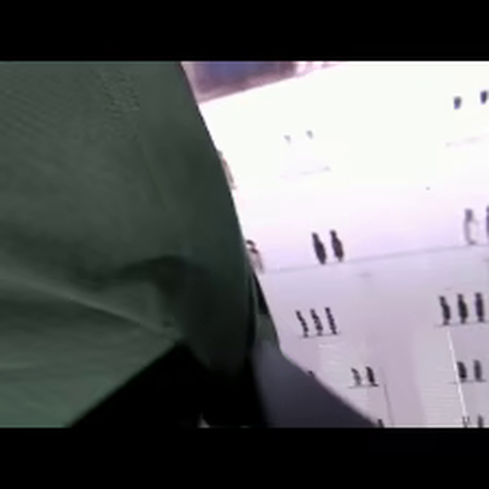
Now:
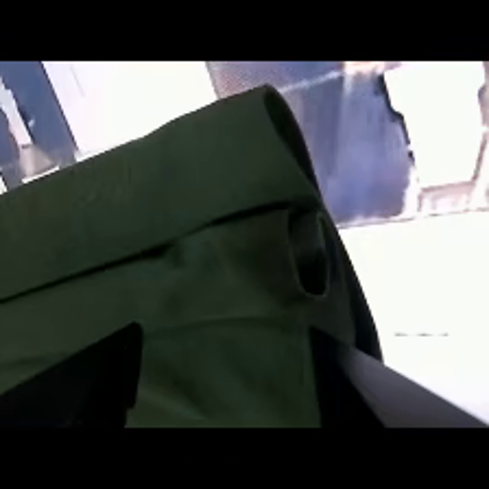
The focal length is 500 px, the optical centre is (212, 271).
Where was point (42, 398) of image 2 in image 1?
on the gripper
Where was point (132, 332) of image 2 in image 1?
on the gripper
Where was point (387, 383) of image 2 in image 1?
on the gripper
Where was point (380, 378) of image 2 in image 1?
on the gripper
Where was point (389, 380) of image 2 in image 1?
on the gripper
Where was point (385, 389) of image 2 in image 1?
on the gripper
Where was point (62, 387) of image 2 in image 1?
on the gripper
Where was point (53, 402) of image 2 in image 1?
on the gripper
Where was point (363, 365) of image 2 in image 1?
on the gripper
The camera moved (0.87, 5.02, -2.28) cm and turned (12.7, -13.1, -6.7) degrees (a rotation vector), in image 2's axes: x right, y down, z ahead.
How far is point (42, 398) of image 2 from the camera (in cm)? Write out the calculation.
In image 1: it moves with the camera, so can't triangulate
Estimated depth ≈ 10.9 cm
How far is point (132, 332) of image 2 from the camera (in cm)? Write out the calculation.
In image 1: it moves with the camera, so can't triangulate
Estimated depth ≈ 15.5 cm
